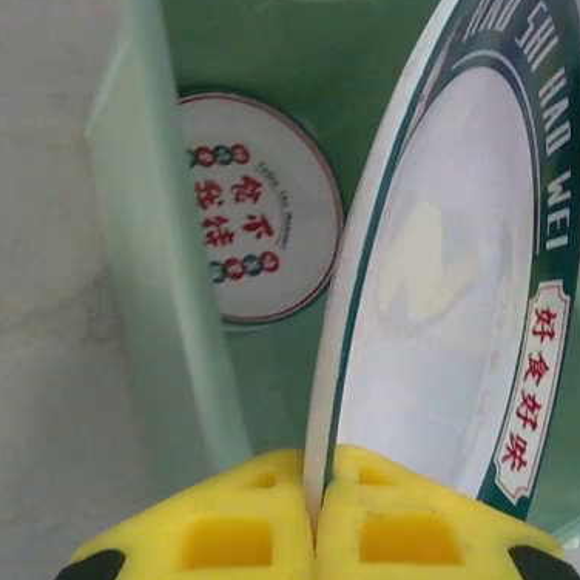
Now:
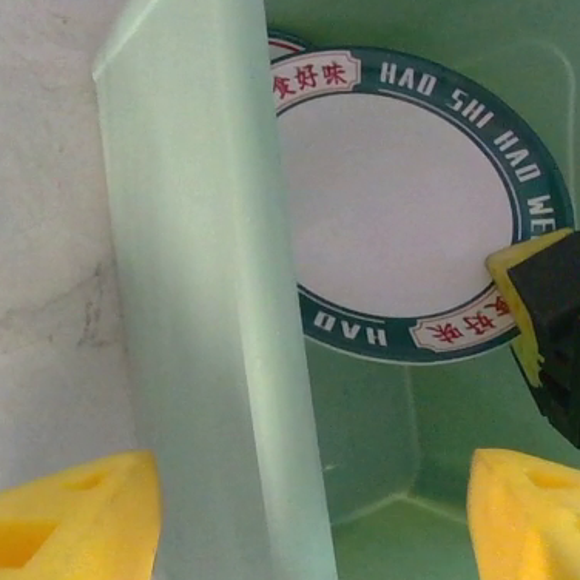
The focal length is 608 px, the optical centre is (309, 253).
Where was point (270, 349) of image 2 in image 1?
[182, 261]
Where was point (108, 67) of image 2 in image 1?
[93, 124]
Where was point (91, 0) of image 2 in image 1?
[81, 81]
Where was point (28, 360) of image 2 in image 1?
[43, 352]
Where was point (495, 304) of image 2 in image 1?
moved
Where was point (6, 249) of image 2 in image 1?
[23, 267]
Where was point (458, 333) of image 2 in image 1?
moved
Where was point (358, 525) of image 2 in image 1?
hidden
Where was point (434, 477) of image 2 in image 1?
hidden
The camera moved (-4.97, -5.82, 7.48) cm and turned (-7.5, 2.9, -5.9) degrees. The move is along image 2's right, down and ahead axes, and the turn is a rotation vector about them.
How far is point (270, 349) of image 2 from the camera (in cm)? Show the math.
Match in image 1: (182, 261)
Lens distortion: small
Corrected for the turn = (182, 261) rotated by (7.5, -2.9, 5.9) degrees = (152, 166)
Shift in y = 166 − 349 = -183 px
Pixels from centre = 166 − 253 = -87 px
Depth = (focal length × move down − pixels from centre × move ahead) / shift = (608 × (-5.82) − (-87) × 7.48) / (-183) = (-3538.56 − (-650.76)) / (-183) = -2887.8 / (-183) = 15.8 cm
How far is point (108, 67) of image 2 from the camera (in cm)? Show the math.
Match in image 1: (93, 124)
Lens distortion: small
Corrected for the turn = (93, 124) rotated by (7.5, -2.9, 5.9) degrees = (68, 10)
Shift in y = 10 − 67 = -57 px
Pixels from centre = 10 − 253 = -243 px
Depth = (focal length × move down − pixels from centre × move ahead) / shift = (608 × (-5.82) − (-243) × 7.48) / (-57) = (-3538.56 − (-1817.64)) / (-57) = -1720.92 / (-57) = 30.2 cm
